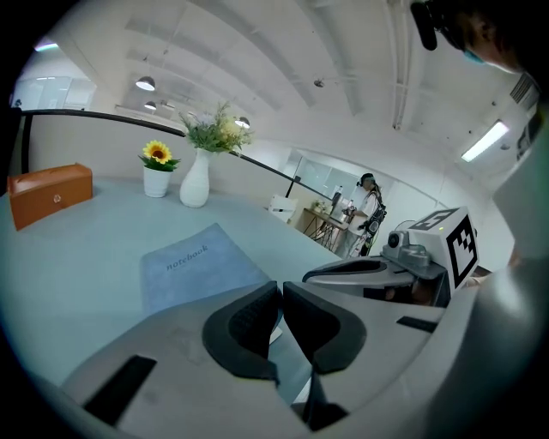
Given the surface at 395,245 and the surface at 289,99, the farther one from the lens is the surface at 289,99.
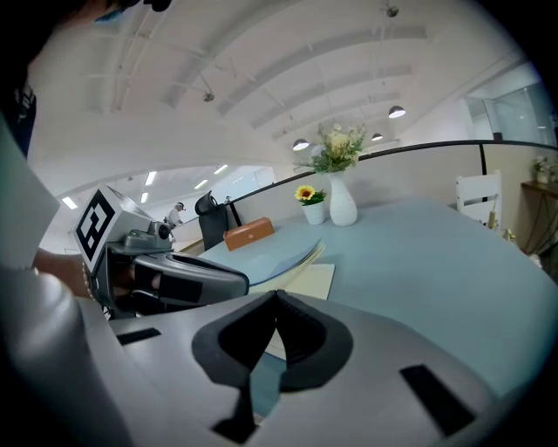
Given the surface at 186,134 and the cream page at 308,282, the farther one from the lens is the surface at 186,134.
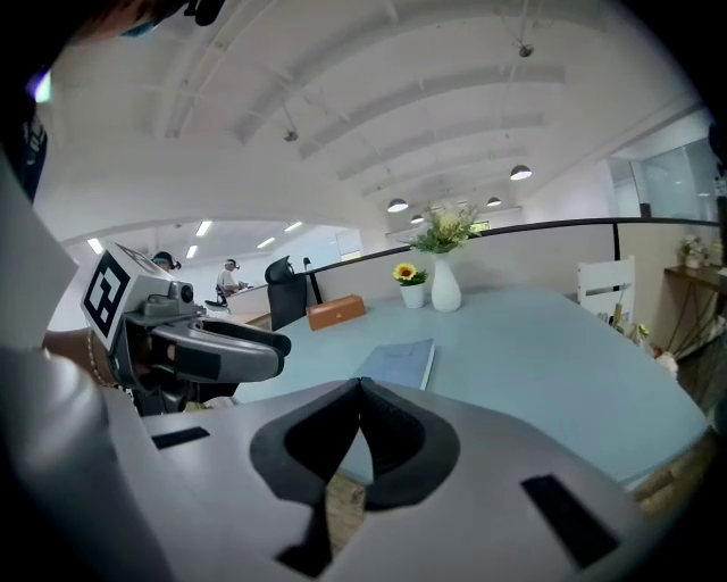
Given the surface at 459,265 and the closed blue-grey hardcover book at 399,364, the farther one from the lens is the surface at 459,265.
